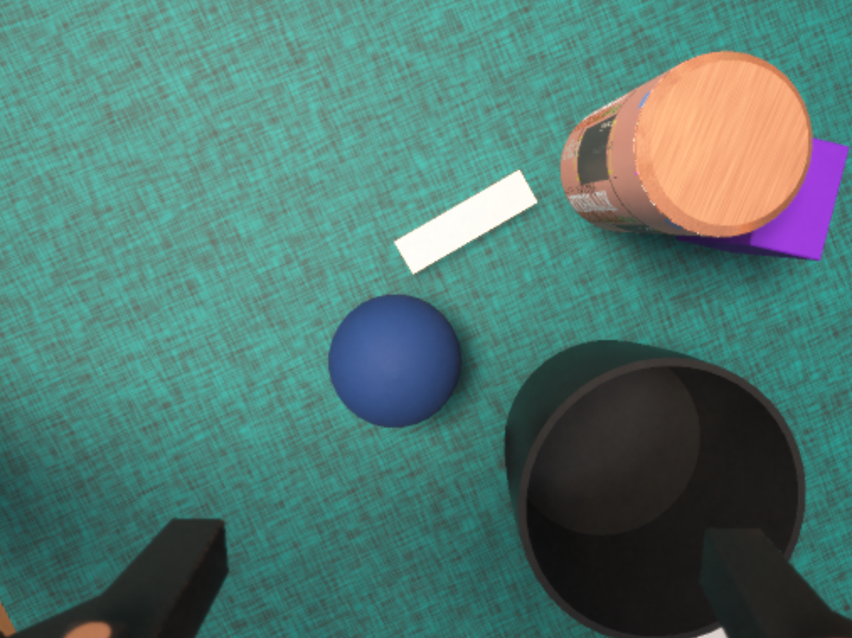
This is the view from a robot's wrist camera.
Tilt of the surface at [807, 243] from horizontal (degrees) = 0
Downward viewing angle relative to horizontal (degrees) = 81
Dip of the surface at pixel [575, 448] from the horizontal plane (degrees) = 0
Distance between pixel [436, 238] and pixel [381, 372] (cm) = 8
